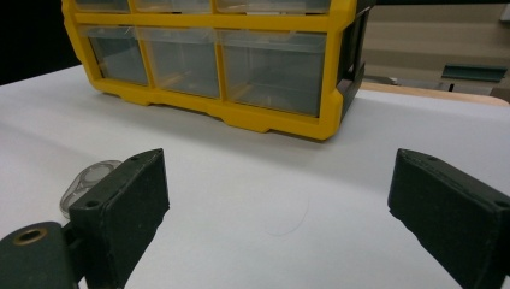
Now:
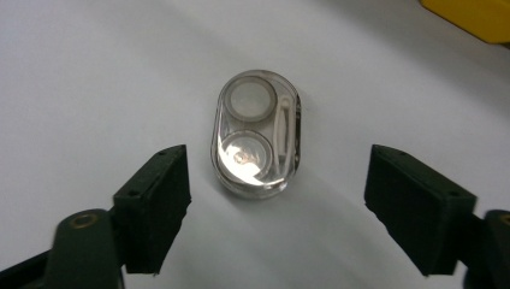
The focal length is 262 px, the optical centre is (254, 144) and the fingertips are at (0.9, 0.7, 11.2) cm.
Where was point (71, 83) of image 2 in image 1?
out of view
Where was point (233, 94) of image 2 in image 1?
[87, 174]
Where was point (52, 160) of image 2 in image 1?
out of view
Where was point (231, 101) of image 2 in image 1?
[84, 177]
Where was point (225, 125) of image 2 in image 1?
[78, 185]
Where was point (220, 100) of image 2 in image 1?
[78, 177]
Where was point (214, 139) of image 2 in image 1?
[67, 192]
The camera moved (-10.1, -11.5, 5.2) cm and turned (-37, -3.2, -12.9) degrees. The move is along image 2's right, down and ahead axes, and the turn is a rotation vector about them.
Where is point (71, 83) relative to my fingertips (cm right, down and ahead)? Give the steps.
Same point in image 1: out of view, so can't triangulate
Depth by eye ≈ 14.4 cm
Right of the camera = (x − centre x) × depth ÷ focal length = (71 − 254) × 14.4 ÷ 262 = -10.1 cm
Down from the camera = (y − centre y) × depth ÷ focal length = (83 − 144) × 14.4 ÷ 262 = -3.4 cm
Offset = (right, down, depth) − fingertips = (-10.1, -3.4, 14.4) − (0.9, 0.7, 11.2) = (-11.0, -4.1, 3.2) cm
Would the fingertips close on that exact spot? no
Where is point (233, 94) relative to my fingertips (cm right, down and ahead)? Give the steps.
Same point in image 1: (87, 174)
Lens distortion: small
Corrected for the turn = (87, 174) rotated by (37, 3.2, 12.9) degrees = (94, -54)
Parallax in y = -54 − 94 = -148 px
Pixels from centre = -54 − 144 = -198 px
Depth = (focal length × move down − pixels from centre × move ahead) ÷ parallax = (262 × (-11.5) − (-198) × 5.2) ÷ (-148) = (-3013 − (-1029.6)) ÷ (-148) = -1983.4 ÷ (-148) = 13.4 cm
Right of the camera = (x − centre x) × depth ÷ focal length = (233 − 254) × 13.4 ÷ 262 = -1.1 cm
Down from the camera = (y − centre y) × depth ÷ focal length = (94 − 144) × 13.4 ÷ 262 = -2.6 cm
Offset = (right, down, depth) − fingertips = (-1.1, -2.6, 13.4) − (0.9, 0.7, 11.2) = (-2.0, -3.3, 2.2) cm
Would the fingertips close on that exact spot? no
